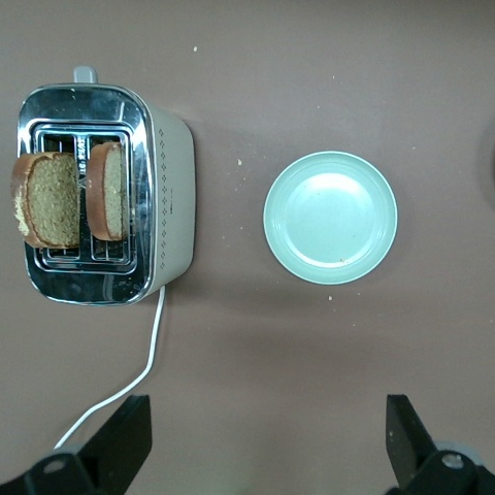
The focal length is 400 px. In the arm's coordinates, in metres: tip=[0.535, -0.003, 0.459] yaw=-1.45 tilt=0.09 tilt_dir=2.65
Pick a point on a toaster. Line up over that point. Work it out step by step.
Toaster: pixel (77, 116)
Where the gripper would land: (304, 243)
Offset right in the image ≈ -0.238 m
Offset up in the image ≈ 0.167 m
Image right, in the arm's axes = (cos(yaw), sin(yaw)) = (cos(-1.45), sin(-1.45)) = (0.121, -0.993)
Image up, in the arm's axes = (-sin(yaw), cos(yaw)) = (0.993, 0.121)
Move = offset right × image right + offset up × image up = -0.238 × (0.121, -0.993) + 0.167 × (0.993, 0.121) = (0.137, 0.257) m
Target = tip + move = (0.535, -0.003) + (0.137, 0.257) = (0.672, 0.254) m
Length of the move = √(0.137² + 0.257²) = 0.291 m
Lined up before the move (within 0.02 m)? 0.291 ≥ 0.02, so no
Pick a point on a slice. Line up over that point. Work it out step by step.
Slice: pixel (45, 177)
Where the gripper would land: (304, 243)
Offset right in the image ≈ -0.268 m
Offset up in the image ≈ 0.101 m
Image right, in the arm's axes = (cos(yaw), sin(yaw)) = (cos(-1.45), sin(-1.45)) = (0.121, -0.993)
Image up, in the arm's axes = (-sin(yaw), cos(yaw)) = (0.993, 0.121)
Move = offset right × image right + offset up × image up = -0.268 × (0.121, -0.993) + 0.101 × (0.993, 0.121) = (0.068, 0.278) m
Target = tip + move = (0.535, -0.003) + (0.068, 0.278) = (0.603, 0.275) m
Length of the move = √(0.068² + 0.278²) = 0.286 m
Lined up before the move (within 0.02 m)? 0.286 ≥ 0.02, so no
